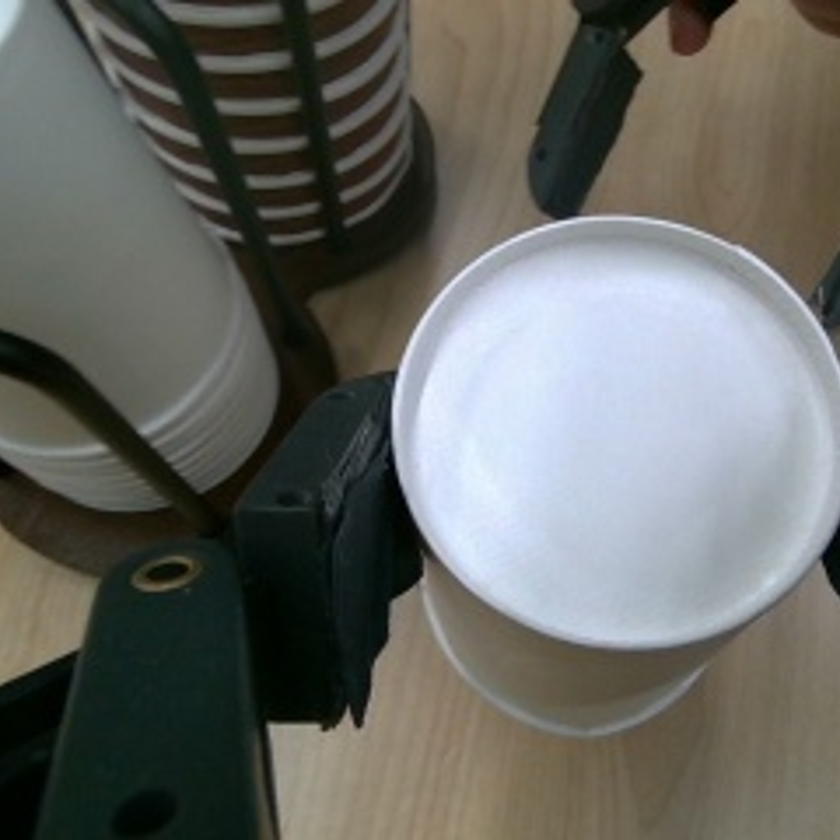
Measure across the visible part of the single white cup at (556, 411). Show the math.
Physical span: about 5.1 cm
Edge pixels: (440, 295), (757, 612)
Span in the image = sqrt((757 - 440)^2 + (612 - 295)^2) = 448 px
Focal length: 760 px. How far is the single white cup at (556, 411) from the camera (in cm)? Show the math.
Distance from the camera = focal length * physical span / span in the image = 760 * 5.1 / 448 = 8.7 cm
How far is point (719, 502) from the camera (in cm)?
8.5
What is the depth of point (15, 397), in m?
0.156
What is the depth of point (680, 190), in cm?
29.4
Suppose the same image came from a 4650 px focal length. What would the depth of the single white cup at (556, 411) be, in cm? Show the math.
Distance from the camera = focal length * physical span / span in the image = 4650 * 5.1 / 448 = 52.9 cm
